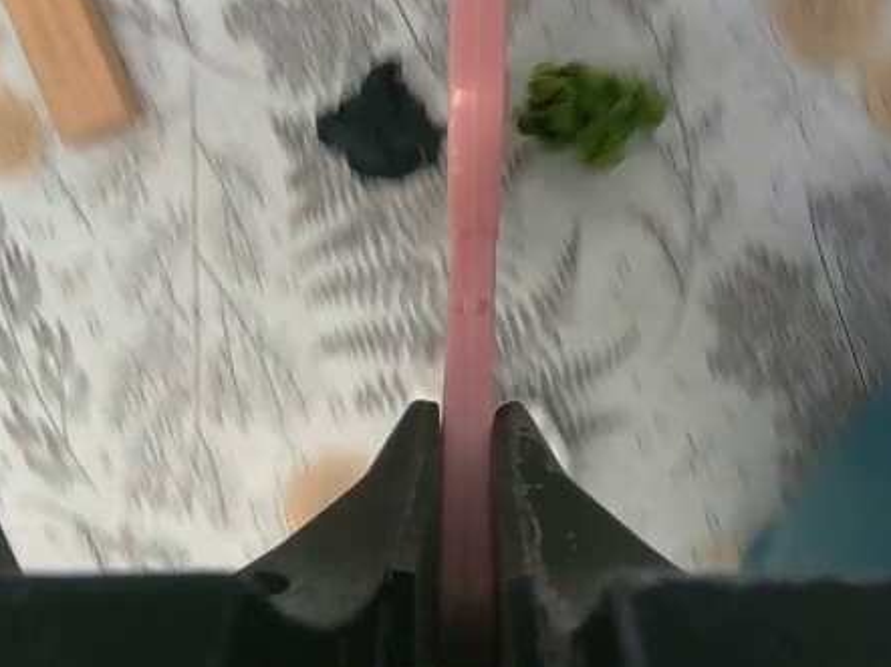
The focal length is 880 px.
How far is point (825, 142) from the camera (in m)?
0.293
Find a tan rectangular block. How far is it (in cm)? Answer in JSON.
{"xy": [87, 91], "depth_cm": 28.8}
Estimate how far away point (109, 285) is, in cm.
30.4
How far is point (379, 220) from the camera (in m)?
0.300
